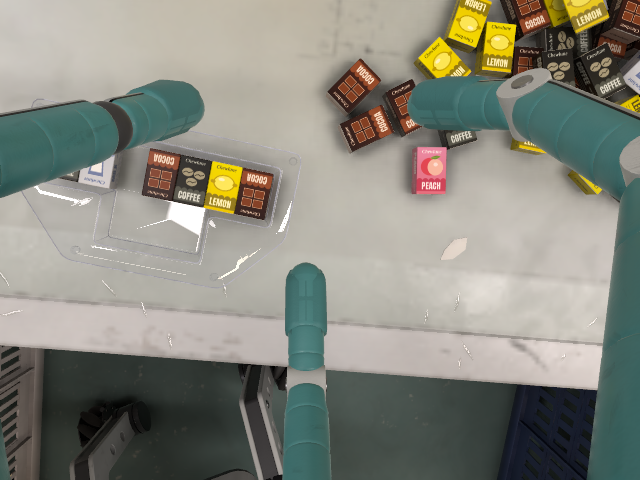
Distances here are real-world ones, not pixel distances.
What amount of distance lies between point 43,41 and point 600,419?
312 mm

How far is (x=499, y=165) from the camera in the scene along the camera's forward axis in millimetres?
300

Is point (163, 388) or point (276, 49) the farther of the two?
point (163, 388)

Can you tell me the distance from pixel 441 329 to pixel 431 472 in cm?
92.2

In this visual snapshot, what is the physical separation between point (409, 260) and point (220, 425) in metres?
0.887

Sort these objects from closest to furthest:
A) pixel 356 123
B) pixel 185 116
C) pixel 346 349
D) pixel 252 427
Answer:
pixel 185 116, pixel 356 123, pixel 346 349, pixel 252 427

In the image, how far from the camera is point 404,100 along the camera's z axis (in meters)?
0.283

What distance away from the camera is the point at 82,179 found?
0.275 metres

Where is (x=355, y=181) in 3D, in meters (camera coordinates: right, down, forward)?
(0.020, -0.033, 0.297)

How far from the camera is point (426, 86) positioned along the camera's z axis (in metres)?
0.156

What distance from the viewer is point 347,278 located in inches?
11.84

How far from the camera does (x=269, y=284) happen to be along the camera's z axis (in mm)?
298

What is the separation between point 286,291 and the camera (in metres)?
0.193

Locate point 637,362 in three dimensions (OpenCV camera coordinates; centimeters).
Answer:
(3.6, 1.4, 5.9)

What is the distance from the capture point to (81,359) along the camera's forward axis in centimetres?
104.3

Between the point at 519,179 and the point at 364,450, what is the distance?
919mm

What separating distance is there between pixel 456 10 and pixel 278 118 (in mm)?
111

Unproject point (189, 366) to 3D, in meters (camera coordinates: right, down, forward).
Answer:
(-0.261, 0.253, 1.057)

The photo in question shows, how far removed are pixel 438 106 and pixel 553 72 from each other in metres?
0.159

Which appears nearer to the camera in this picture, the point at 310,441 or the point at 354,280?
the point at 310,441

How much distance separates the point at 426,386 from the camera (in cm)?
108.8

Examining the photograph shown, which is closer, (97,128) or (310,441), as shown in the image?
(97,128)

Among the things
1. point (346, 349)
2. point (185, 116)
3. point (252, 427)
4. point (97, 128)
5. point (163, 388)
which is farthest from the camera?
point (163, 388)
